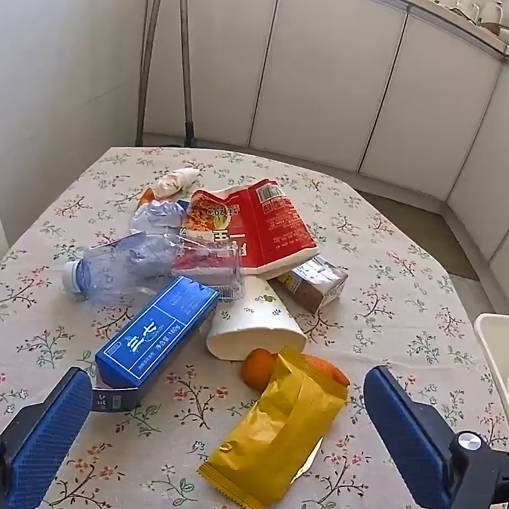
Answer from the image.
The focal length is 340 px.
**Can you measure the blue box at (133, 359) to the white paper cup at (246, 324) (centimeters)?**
Approx. 10.1 centimeters

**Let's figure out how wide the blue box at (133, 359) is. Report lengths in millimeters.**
Approx. 42 millimeters

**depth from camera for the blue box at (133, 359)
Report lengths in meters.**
Approx. 0.227 meters

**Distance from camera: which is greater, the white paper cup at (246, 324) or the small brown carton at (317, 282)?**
The small brown carton

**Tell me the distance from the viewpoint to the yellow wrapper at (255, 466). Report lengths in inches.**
Approx. 8.4 inches

